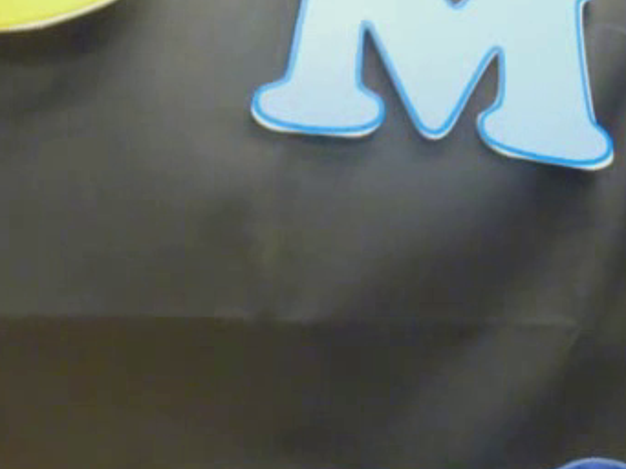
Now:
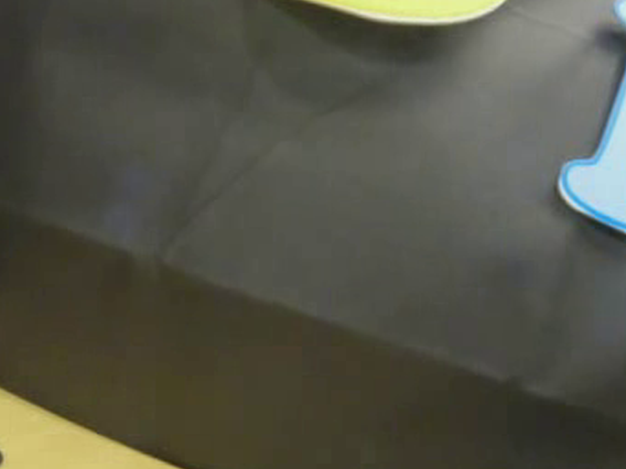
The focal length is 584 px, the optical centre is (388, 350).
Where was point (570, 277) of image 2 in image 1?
[294, 197]
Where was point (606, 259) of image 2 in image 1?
[330, 168]
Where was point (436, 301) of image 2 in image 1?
[163, 263]
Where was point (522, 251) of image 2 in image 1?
[237, 189]
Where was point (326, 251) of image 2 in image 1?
[48, 251]
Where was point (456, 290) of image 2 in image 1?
[179, 247]
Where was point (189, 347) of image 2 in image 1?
out of view
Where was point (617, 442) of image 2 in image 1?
[410, 348]
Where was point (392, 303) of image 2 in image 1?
[122, 279]
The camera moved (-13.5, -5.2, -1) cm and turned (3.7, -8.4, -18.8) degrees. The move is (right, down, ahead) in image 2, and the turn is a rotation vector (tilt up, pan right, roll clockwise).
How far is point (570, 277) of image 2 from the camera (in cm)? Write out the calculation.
Match in image 1: (294, 197)
Lens distortion: too large to triangulate
Estimated depth: about 52.9 cm
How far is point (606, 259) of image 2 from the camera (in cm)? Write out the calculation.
Match in image 1: (330, 168)
Lens distortion: too large to triangulate
Estimated depth: about 53.3 cm
